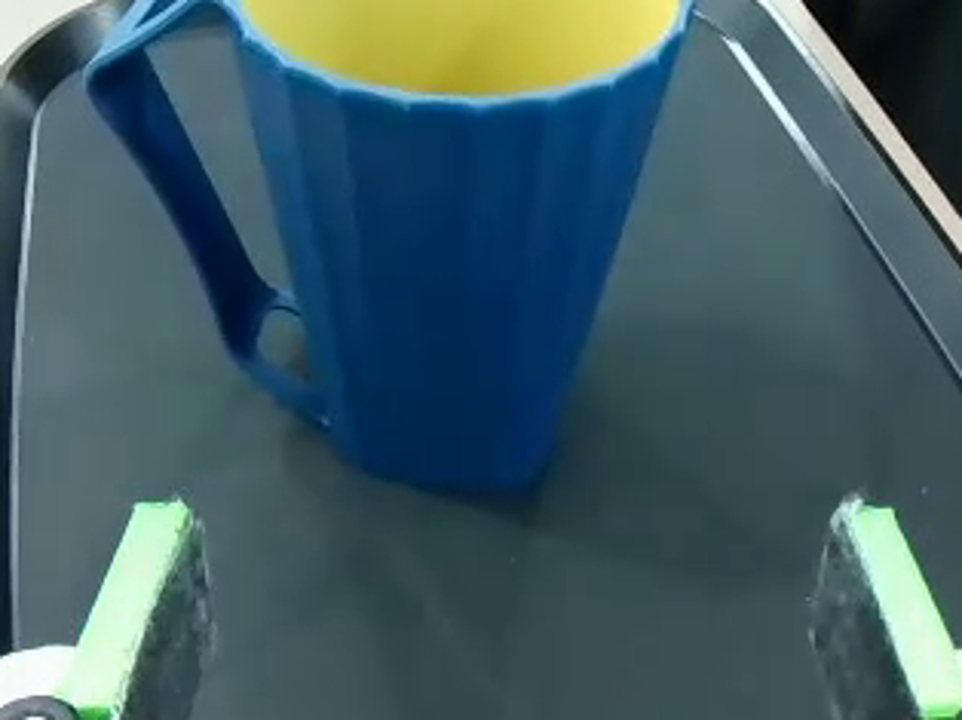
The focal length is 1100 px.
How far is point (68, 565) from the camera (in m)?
0.22
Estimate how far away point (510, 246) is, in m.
0.18
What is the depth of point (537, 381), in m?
0.22
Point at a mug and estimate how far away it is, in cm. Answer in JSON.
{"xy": [442, 176], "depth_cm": 16.7}
